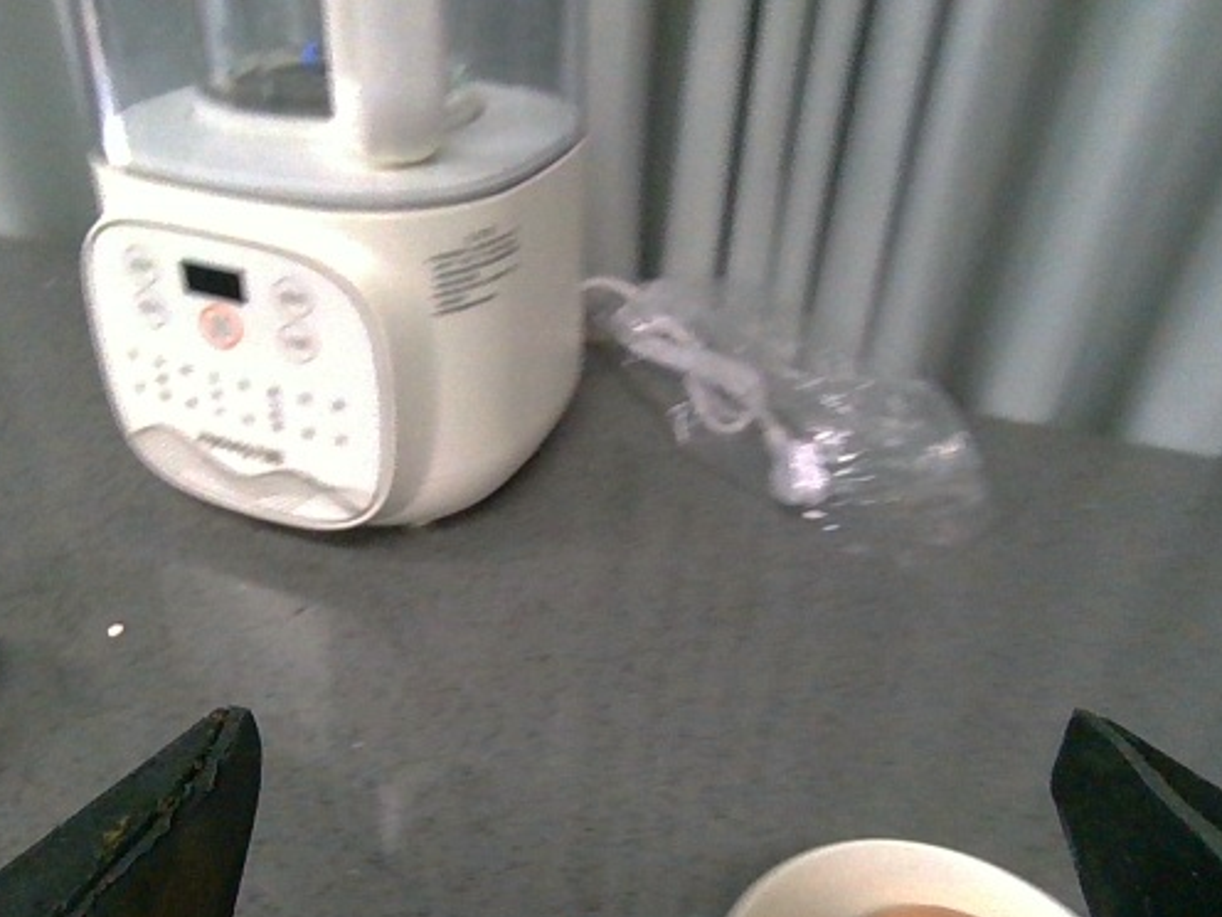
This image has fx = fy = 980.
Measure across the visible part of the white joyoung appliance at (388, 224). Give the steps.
Real span ~ 23.2 cm
Edges: (97, 224), (580, 224)
Span in the image = 580 - 97 = 483 px
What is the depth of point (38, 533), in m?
0.53
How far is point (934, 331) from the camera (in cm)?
62.6
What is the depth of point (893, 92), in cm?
55.6
